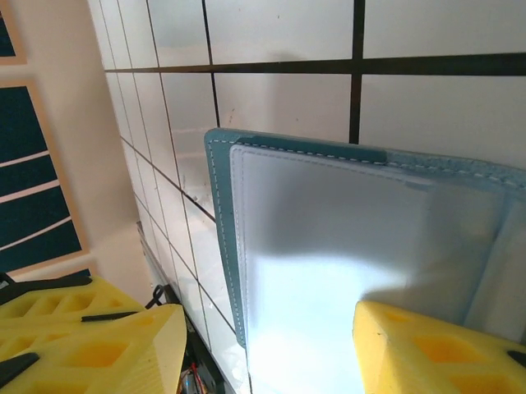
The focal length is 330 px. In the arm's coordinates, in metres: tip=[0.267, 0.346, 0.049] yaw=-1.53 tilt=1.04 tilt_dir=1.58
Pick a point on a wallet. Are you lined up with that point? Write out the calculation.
Wallet: at (329, 226)
Spot straight below the gripper: (329, 292)
Gap right in the picture ~ -0.001 m
Gap up in the picture ~ 0.024 m
Picture right, in the arm's axes = (cos(yaw), sin(yaw)) = (cos(-1.53), sin(-1.53)) = (0.041, -0.999)
Picture up, in the arm's axes = (-sin(yaw), cos(yaw)) = (0.999, 0.041)
Move = gap right * picture right + gap up * picture up = -0.001 * (0.041, -0.999) + 0.024 * (0.999, 0.041) = (0.024, 0.002) m
Target = tip + move = (0.267, 0.346) + (0.024, 0.002) = (0.291, 0.348) m
Length of the move = sqrt(0.024**2 + 0.002**2) = 0.024 m
Lined up (within 0.02 m)? 0.024 >= 0.02, so no
